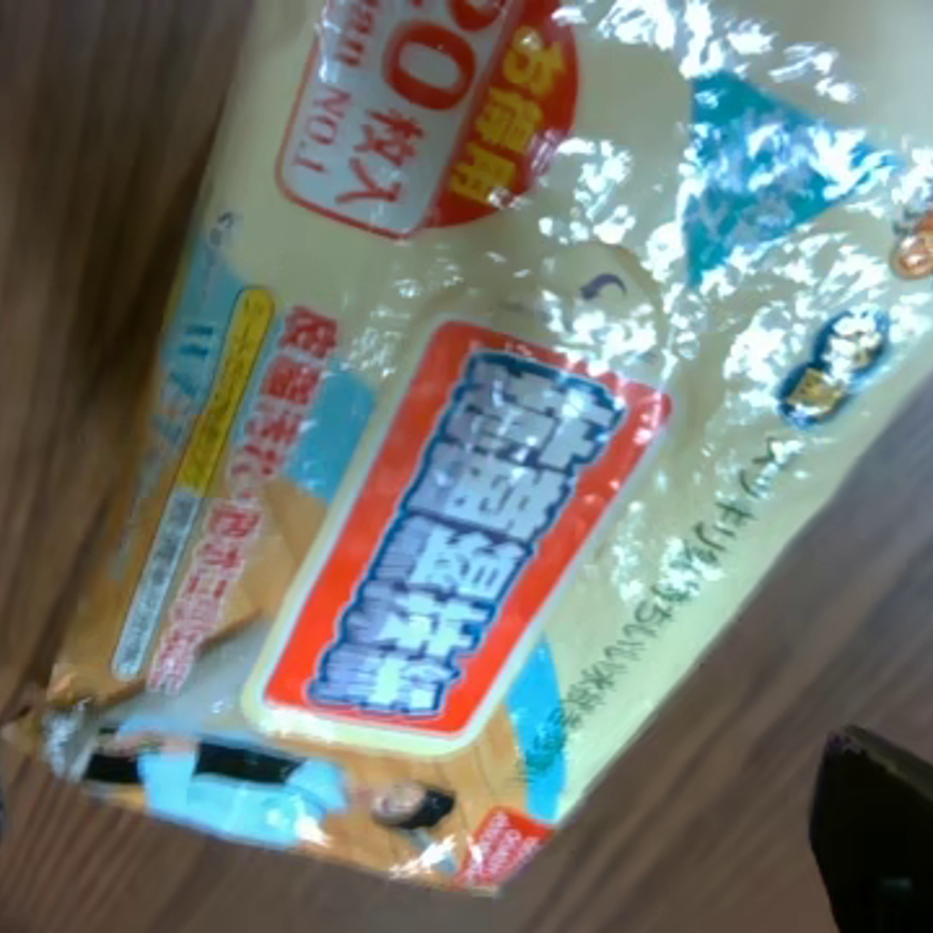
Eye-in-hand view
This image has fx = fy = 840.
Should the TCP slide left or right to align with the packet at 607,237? Confirmed: right.
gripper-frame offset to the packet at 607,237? It's 2.8 cm right, 5.1 cm up and 4.7 cm forward.
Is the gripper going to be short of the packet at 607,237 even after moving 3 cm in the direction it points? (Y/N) Y
